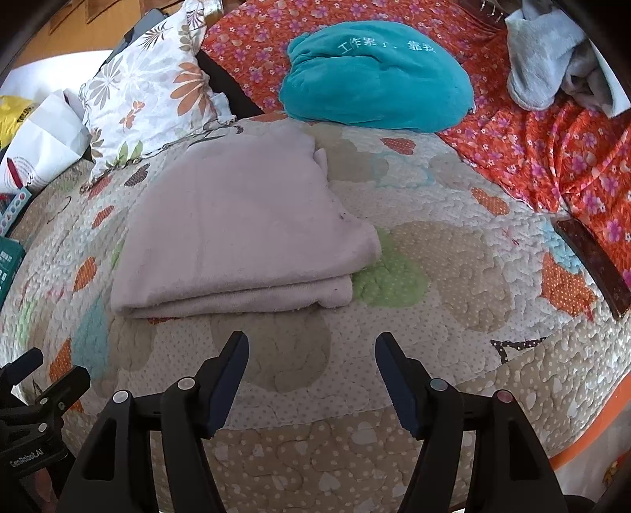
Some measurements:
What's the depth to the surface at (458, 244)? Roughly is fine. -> ~20 cm.
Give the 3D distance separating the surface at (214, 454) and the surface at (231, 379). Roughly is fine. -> ~9 cm.
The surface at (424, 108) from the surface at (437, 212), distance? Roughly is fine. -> ~23 cm.
